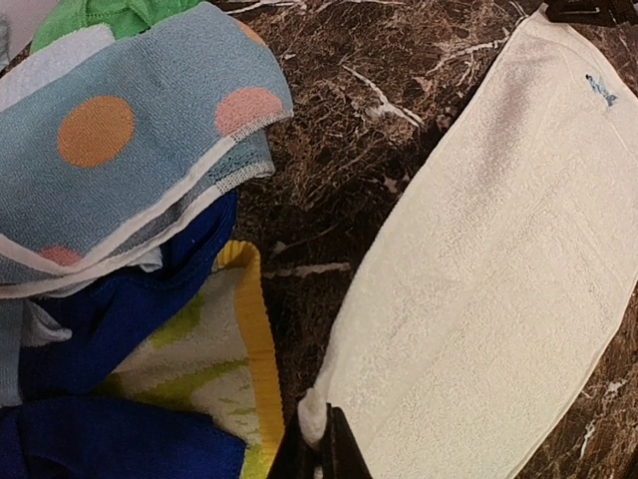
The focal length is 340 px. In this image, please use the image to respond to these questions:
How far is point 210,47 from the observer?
17.5 centimetres

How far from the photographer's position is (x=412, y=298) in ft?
0.62

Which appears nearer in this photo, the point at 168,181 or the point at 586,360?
the point at 168,181

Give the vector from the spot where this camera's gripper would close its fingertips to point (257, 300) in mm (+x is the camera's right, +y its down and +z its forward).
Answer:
(-27, -26, 62)

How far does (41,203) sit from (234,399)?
0.14m

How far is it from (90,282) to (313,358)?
0.13 m

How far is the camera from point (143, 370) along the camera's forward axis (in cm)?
15.6

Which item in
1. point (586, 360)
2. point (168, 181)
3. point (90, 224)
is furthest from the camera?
point (586, 360)

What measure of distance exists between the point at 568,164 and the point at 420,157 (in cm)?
13.1

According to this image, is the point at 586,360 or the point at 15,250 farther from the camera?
the point at 586,360

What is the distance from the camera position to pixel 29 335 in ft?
0.46

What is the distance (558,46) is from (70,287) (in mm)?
460

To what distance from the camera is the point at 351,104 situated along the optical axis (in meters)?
0.22

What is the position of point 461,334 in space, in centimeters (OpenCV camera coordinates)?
(8.9, 5.5, 18.4)

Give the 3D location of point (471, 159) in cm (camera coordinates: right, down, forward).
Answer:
(11.0, -5.6, 21.2)

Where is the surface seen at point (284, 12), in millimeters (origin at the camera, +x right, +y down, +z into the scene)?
(-21, -187, 237)

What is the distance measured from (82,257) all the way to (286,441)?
10.8cm

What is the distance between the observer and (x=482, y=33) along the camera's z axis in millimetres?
247

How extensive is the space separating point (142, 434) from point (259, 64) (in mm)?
217

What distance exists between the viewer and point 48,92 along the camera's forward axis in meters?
0.14

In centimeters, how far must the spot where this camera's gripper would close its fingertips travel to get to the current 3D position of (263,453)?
10.0

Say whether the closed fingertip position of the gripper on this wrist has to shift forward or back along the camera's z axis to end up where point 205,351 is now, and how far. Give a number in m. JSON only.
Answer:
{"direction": "forward", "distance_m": 0.065}

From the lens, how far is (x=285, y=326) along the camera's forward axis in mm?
185

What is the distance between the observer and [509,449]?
0.17m

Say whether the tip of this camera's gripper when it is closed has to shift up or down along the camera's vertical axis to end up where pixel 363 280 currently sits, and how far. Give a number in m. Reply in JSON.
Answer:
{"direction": "up", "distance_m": 0.031}

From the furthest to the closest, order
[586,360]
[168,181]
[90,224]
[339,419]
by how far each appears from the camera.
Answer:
[586,360] > [168,181] > [90,224] > [339,419]
